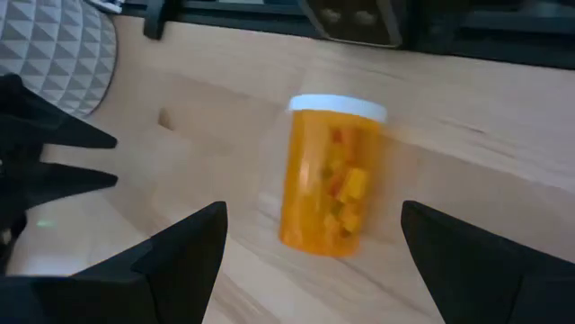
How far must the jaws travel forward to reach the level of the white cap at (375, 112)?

39 millimetres.

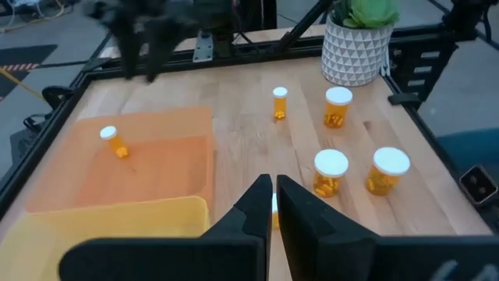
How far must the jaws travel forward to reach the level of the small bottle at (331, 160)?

220 millimetres.

